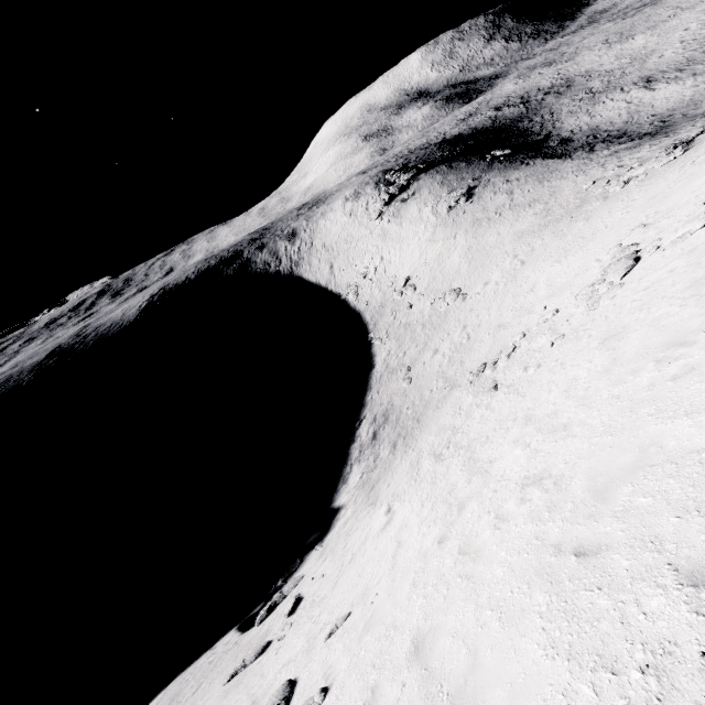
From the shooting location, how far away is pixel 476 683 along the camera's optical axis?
464 cm

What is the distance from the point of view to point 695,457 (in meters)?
4.71

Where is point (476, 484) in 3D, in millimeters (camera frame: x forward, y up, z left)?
(11336, -4233, -3985)

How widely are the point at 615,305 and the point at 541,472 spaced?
27.5 feet

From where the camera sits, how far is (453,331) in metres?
32.2

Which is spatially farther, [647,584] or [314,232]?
[314,232]

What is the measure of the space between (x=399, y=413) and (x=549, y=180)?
31.5 m

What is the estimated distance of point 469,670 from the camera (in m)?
4.93

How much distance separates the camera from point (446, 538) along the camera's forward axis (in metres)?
9.64

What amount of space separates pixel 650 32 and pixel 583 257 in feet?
251

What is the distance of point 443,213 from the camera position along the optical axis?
157 feet

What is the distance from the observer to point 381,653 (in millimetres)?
7219

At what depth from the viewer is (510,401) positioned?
15.5m

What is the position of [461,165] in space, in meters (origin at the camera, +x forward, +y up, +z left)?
(52.88, 28.01, -16.28)

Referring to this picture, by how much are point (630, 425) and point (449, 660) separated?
520cm

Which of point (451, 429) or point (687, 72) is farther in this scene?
point (687, 72)

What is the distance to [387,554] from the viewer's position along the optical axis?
1254 cm

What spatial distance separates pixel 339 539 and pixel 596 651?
1541 cm

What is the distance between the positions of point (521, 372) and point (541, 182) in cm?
3232

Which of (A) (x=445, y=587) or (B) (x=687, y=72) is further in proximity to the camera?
(B) (x=687, y=72)

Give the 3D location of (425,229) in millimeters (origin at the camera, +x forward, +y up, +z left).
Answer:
(48906, 17041, -10163)

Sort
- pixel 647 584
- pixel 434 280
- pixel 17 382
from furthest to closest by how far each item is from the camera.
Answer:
pixel 17 382 → pixel 434 280 → pixel 647 584

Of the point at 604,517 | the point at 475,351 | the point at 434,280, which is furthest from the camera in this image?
the point at 434,280
